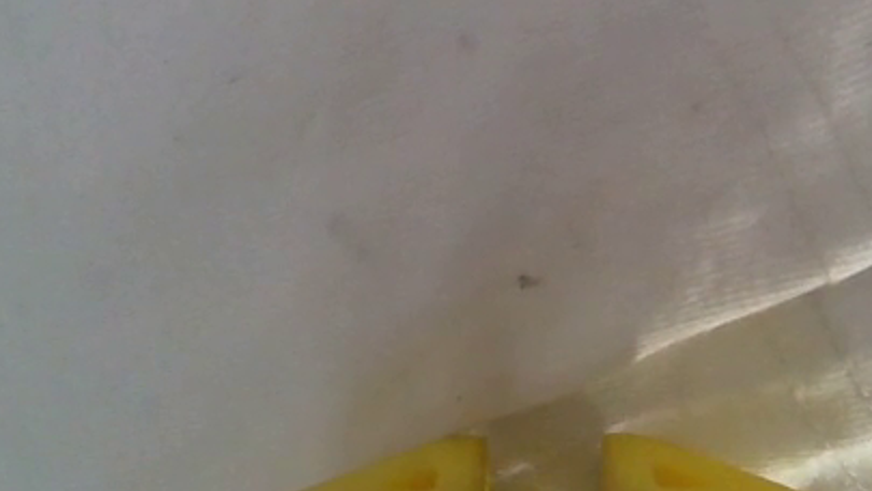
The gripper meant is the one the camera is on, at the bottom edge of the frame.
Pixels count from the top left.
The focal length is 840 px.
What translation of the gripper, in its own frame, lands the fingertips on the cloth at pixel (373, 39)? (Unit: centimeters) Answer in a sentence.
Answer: You'd move 1.9 cm to the left, 4.4 cm up and 1.9 cm forward.
